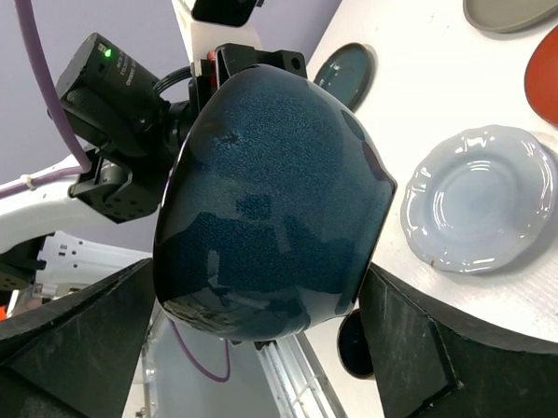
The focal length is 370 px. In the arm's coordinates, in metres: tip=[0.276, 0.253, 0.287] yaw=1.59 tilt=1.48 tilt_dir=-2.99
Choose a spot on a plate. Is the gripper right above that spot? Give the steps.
Plate: at (480, 198)
Spot straight below the gripper: (555, 348)
Gap right in the image: about -0.011 m
Gap up in the image: about 0.142 m
Image right, in the arm's axes = (cos(yaw), sin(yaw)) = (cos(1.59), sin(1.59)) = (-0.019, 1.000)
Image up, in the arm's axes = (-sin(yaw), cos(yaw)) = (-1.000, -0.019)
Move = gap right * image right + gap up * image up = -0.011 * (-0.019, 1.000) + 0.142 * (-1.000, -0.019) = (-0.142, -0.014) m
Goal = tip + move = (0.276, 0.253) + (-0.142, -0.014) = (0.134, 0.239) m
Distance to move = sqrt((-0.142)^2 + (-0.014)^2) = 0.143 m
Lined up (within 0.02 m)? 0.143 >= 0.02, so no
